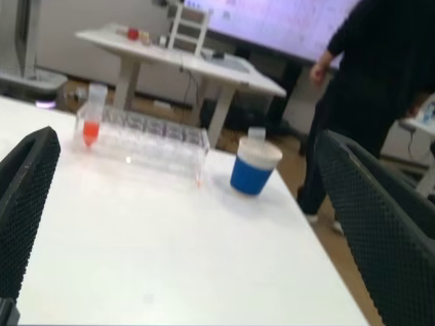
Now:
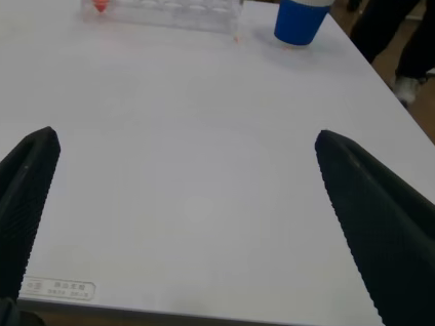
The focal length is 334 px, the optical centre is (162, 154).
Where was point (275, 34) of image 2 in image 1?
[230, 183]
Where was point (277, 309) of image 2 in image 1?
out of view
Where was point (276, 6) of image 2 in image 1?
[232, 160]
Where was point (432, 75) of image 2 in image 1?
hidden
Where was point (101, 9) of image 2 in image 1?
[89, 144]
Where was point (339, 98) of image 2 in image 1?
[279, 247]
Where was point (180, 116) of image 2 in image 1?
[144, 250]
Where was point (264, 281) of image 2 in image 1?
out of view
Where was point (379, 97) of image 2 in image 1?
[311, 249]
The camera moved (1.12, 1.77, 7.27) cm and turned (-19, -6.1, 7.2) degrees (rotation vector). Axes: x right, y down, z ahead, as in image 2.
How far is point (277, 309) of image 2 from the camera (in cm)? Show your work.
In image 1: out of view, so can't triangulate
Estimated depth ≈ 22.3 cm
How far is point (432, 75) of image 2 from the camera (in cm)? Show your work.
In image 1: hidden, so can't triangulate
Estimated depth ≈ 202.5 cm
